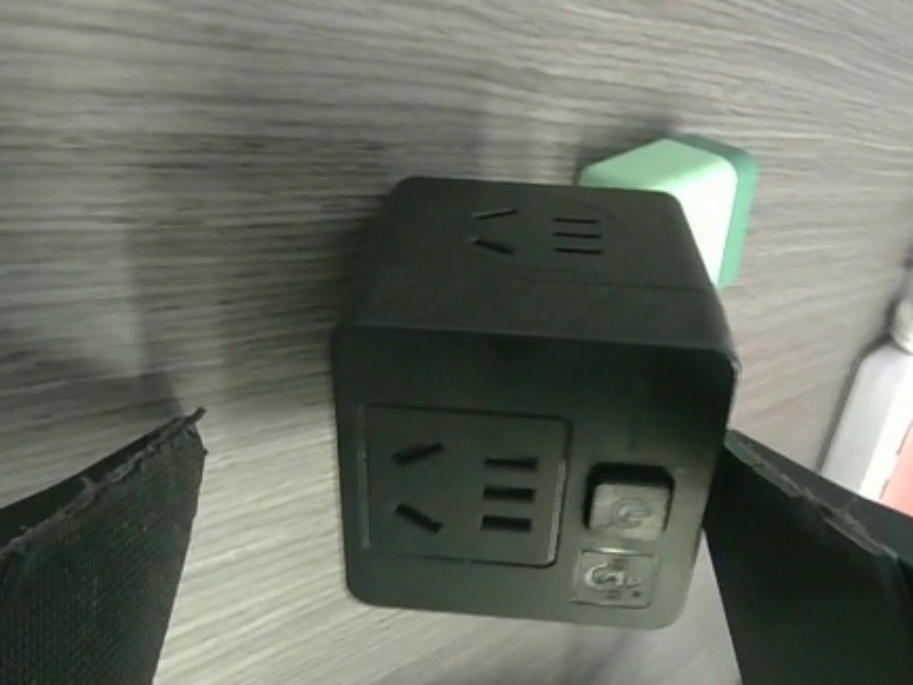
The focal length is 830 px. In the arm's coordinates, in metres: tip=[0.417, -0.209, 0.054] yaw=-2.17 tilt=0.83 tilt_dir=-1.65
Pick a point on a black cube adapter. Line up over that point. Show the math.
Black cube adapter: at (536, 372)
Going straight down, the gripper lands at: (455, 436)
Error right in the image ~ -0.009 m (measured parallel to the ground, though from here the point appears right of the landing spot)
Error up in the image ~ 0.030 m
Image right, in the arm's axes = (cos(yaw), sin(yaw)) = (cos(-2.17), sin(-2.17)) = (-0.564, -0.826)
Image up, in the arm's axes = (-sin(yaw), cos(yaw)) = (0.826, -0.564)
Move = error right * image right + error up * image up = -0.009 * (-0.564, -0.826) + 0.030 * (0.826, -0.564) = (0.030, -0.009) m
Target = tip + move = (0.417, -0.209) + (0.030, -0.009) = (0.447, -0.218) m
Distance to move = sqrt(0.030**2 + (-0.009)**2) = 0.031 m
Lined up before the move (within 0.02 m)? 0.031 >= 0.02, so no
